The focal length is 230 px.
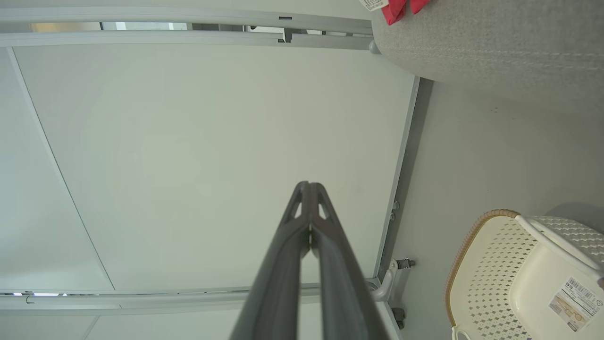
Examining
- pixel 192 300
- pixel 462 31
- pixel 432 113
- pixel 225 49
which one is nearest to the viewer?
pixel 462 31

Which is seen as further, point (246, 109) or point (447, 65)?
point (246, 109)

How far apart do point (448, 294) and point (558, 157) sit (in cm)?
33.1

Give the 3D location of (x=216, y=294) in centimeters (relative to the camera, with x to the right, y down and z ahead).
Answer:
(-36.0, 52.3, 97.1)

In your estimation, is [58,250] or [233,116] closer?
[233,116]

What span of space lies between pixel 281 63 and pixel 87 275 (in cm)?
115.3

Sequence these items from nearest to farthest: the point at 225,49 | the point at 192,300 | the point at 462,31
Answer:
the point at 462,31
the point at 225,49
the point at 192,300

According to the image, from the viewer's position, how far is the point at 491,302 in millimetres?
459

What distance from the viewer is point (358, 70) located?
0.686 metres

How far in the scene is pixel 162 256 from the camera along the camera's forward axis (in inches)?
36.64

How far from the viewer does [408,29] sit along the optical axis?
0.918ft

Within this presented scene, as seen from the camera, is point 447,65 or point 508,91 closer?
point 508,91

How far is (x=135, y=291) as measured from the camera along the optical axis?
39.62 inches

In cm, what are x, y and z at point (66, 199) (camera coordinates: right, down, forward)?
(-82.6, 10.0, 77.5)

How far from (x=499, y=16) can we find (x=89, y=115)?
956mm

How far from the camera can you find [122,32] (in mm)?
598

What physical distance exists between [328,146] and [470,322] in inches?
22.35

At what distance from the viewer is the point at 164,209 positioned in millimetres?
839

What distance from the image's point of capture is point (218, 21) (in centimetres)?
61.3

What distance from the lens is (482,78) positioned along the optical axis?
0.703 ft

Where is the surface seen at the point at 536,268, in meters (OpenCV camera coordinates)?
(0.440, 0.183, 0.413)

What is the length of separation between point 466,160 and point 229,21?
73.8 cm

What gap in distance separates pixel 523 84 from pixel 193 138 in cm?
76.9
